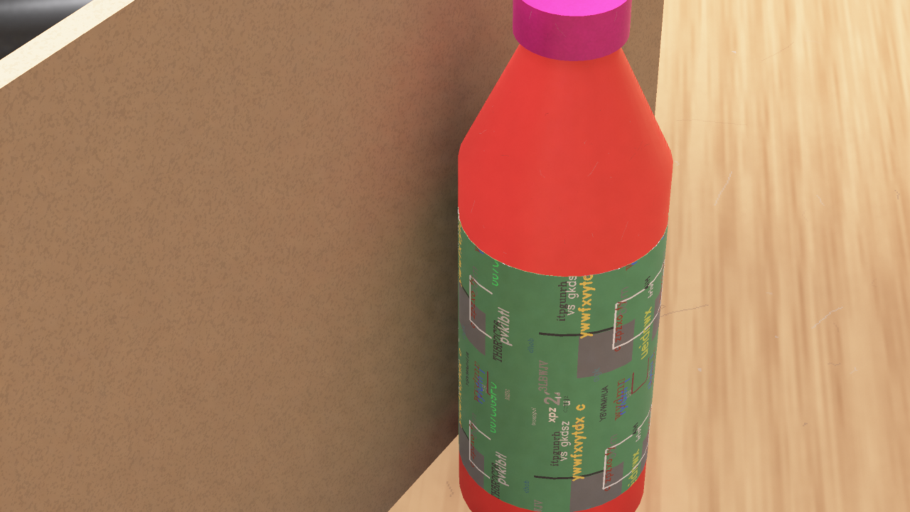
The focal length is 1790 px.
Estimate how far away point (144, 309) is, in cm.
40.0
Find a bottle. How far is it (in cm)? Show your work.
Position in the image: (560, 269)
Opposite edges: (458, 256), (665, 256)
Size in the image = 665 - 458 = 207 px
True size: about 5.7 cm
Distance = focal length * true size / size in the image = 1790 * 5.7 / 207 = 49.3 cm
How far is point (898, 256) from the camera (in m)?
0.647
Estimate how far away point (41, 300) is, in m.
0.367
